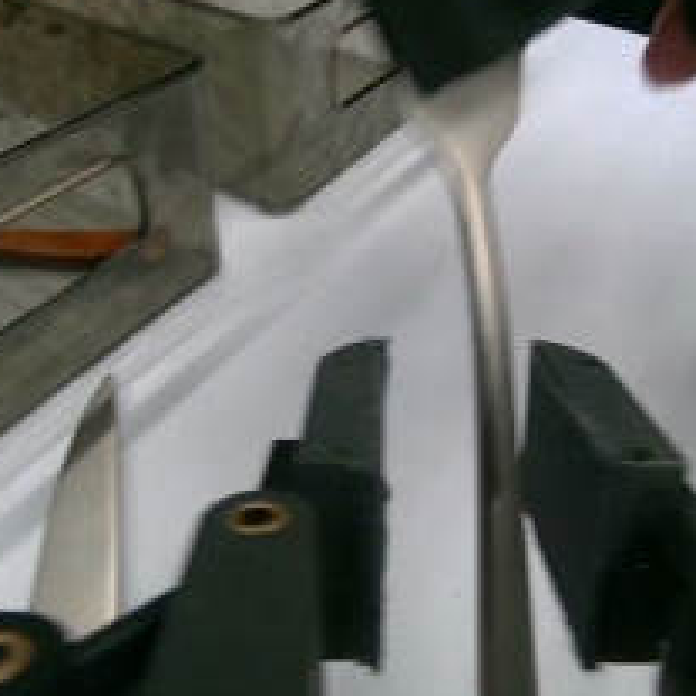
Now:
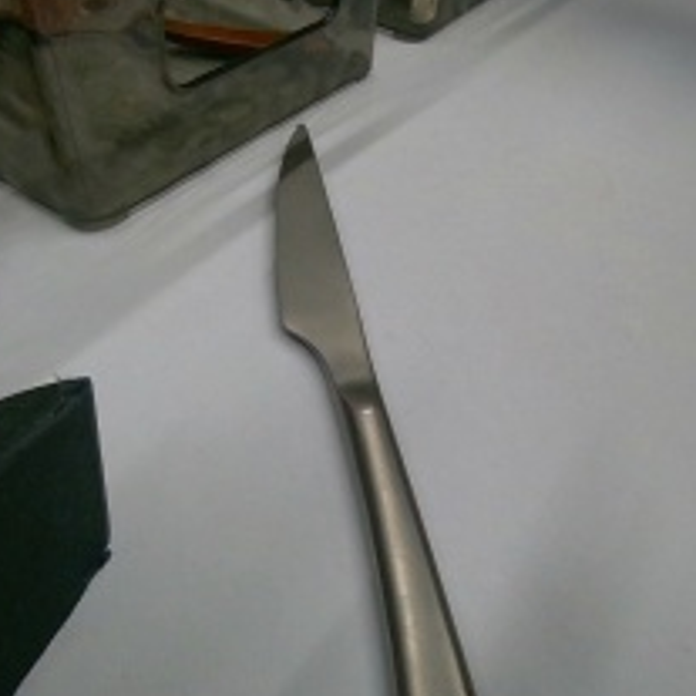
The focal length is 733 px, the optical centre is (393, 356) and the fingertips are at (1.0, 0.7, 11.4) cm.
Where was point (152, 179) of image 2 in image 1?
out of view
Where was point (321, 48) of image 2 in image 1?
[155, 249]
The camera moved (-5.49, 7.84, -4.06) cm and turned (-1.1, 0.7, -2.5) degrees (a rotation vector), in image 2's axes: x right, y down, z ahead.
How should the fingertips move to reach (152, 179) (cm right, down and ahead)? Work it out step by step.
Same point in image 1: out of view, so can't triangulate
Depth ~ 22.2 cm
Right of the camera = (x - centre x) * depth / focal length = (152 - 393) * 22.2 / 733 = -7.3 cm
Down from the camera = (y - centre y) * depth / focal length = (179 - 356) * 22.2 / 733 = -5.4 cm
Offset = (right, down, depth) - fingertips = (-7.3, -5.4, 22.2) - (1.0, 0.7, 11.4) = (-8.3, -6.1, 10.8) cm
Is that point where the fingertips would close? no
